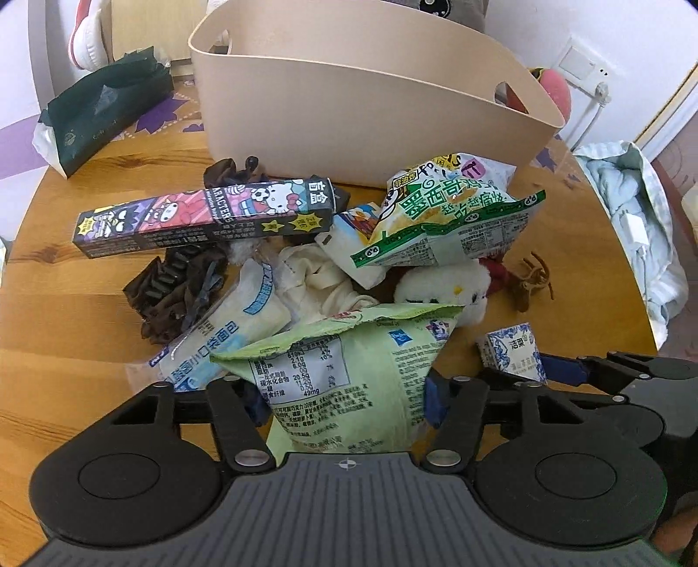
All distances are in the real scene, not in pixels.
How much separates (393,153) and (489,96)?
170 mm

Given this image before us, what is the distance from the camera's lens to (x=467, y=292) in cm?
19.6

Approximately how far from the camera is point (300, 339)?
114 mm

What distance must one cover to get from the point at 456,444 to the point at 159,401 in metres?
0.082

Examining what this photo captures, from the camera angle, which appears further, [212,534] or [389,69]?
[389,69]

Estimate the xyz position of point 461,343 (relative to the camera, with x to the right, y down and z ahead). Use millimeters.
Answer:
(79, 39, 229)

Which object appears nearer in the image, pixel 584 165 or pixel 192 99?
pixel 192 99

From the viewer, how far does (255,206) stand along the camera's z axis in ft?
0.545

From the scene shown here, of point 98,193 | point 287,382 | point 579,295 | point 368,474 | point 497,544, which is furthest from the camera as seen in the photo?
point 579,295

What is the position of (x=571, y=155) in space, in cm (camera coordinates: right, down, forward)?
(38.6, -24.1, 44.1)

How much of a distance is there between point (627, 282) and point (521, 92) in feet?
0.939

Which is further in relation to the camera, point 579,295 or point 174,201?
point 579,295

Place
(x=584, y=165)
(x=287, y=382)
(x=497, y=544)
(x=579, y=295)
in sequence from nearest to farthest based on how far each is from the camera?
(x=497, y=544) < (x=287, y=382) < (x=579, y=295) < (x=584, y=165)

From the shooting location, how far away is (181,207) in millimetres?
158

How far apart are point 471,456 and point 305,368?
70 mm

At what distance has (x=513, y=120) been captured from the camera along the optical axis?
198 mm

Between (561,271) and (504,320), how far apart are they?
0.112 meters

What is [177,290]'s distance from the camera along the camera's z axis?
0.163m

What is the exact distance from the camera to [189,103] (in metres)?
0.285

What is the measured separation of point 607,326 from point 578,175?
0.275 meters

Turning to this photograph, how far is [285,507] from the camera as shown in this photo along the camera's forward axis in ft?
0.157

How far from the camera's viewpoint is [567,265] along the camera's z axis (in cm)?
30.0

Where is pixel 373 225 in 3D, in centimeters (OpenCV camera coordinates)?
(1.3, -4.2, 20.3)
